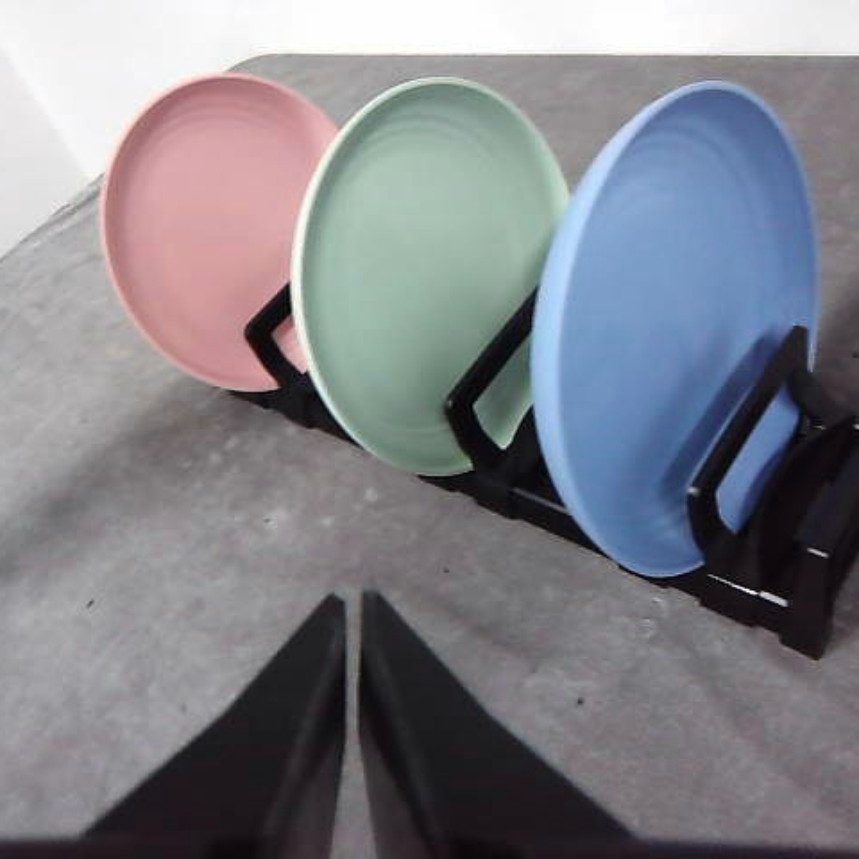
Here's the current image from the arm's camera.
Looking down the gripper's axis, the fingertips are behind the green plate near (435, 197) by 33 cm.
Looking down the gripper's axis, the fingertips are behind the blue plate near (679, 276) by 25 cm.
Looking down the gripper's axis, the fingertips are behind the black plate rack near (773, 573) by 20 cm.
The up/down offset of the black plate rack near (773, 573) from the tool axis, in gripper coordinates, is 11 cm down.
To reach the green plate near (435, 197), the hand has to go right.
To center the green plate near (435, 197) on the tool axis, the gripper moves 5 cm to the right and 3 cm up.
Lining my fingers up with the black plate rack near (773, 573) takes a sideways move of 18 cm to the right.
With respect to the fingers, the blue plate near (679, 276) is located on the right.
